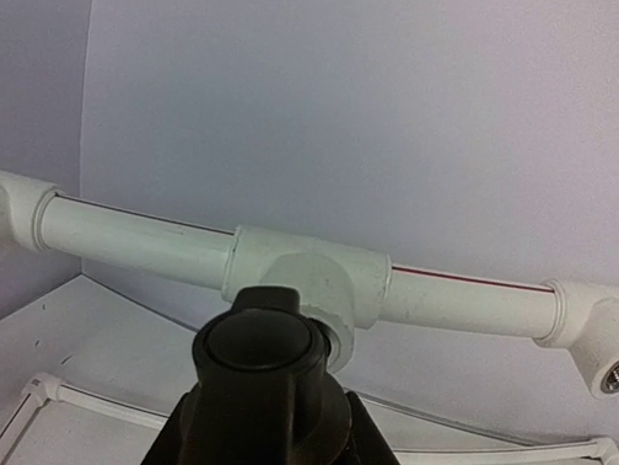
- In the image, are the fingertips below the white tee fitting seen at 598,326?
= Yes
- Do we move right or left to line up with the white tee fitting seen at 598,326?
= right
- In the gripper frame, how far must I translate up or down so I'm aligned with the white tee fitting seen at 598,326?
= Down 3.2 centimeters
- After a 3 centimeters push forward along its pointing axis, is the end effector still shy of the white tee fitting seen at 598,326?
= Yes
